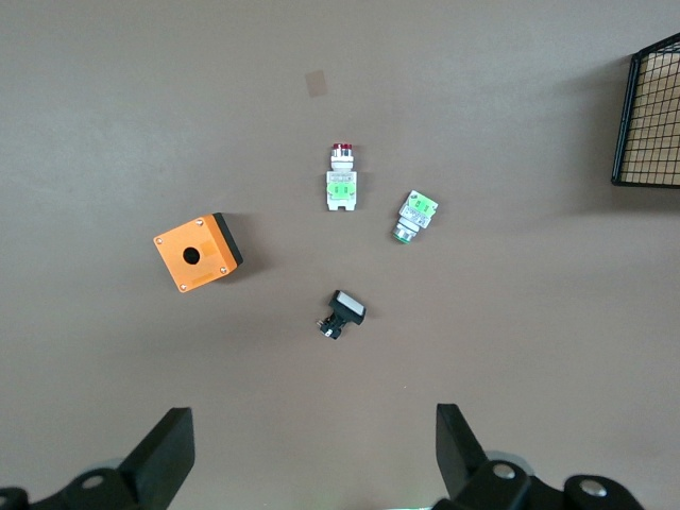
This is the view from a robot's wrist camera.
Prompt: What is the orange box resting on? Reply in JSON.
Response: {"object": "orange box", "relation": "on", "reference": "grey surface"}

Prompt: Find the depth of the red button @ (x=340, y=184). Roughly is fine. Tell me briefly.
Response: It's 0.51 m away.

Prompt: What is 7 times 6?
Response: It's 42

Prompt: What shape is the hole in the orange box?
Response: The hole is round.

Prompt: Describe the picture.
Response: An orange box with a dark hole, two white and green switch-like parts and a small black part lie on a grey surface, with a black wire mesh basket at the right edge and black gripper fingers at the bottom.

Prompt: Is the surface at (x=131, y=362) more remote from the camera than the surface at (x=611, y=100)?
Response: yes

